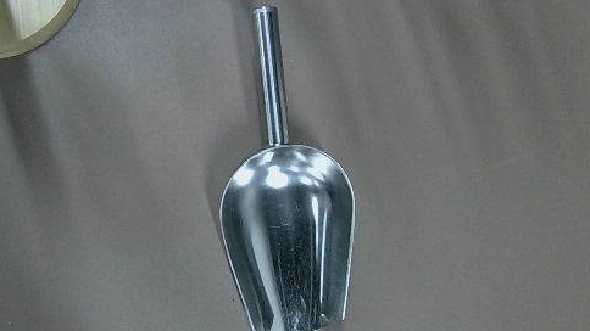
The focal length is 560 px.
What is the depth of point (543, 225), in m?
0.458
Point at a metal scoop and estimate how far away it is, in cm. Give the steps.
Location: (288, 202)
Opposite edges: (235, 172), (344, 172)
Span in the image = 344 − 235 = 109 px
Physical span ≈ 7.6 cm
Distance from the camera = focal length × physical span ÷ span in the image = 560 × 7.6 ÷ 109 = 39.0 cm
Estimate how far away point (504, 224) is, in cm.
45.4
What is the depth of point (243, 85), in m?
0.433
